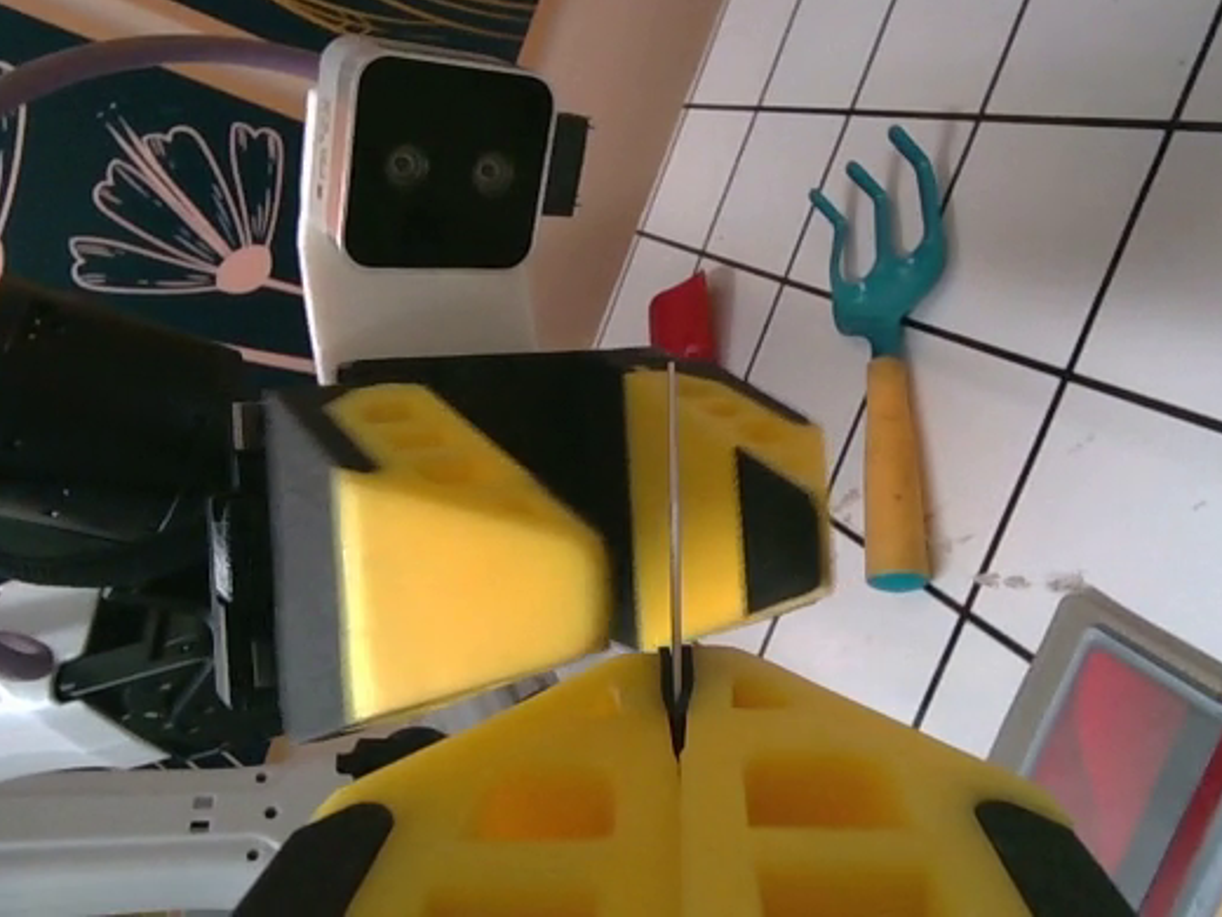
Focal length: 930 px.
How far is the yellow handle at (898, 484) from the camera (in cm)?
40.7
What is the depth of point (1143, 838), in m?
0.273
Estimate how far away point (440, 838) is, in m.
0.060
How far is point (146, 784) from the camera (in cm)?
41.1
